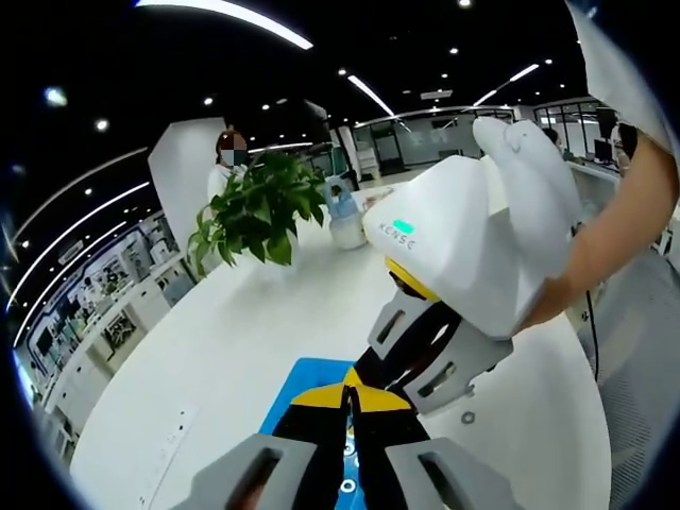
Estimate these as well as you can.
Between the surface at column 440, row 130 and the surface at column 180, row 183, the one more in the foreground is the surface at column 180, row 183.
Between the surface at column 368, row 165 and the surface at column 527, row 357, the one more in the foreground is the surface at column 527, row 357.
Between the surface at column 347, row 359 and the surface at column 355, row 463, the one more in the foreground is the surface at column 355, row 463.
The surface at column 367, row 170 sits 5.51 meters from the camera.
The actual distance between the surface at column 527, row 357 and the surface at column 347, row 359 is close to 0.25 meters.
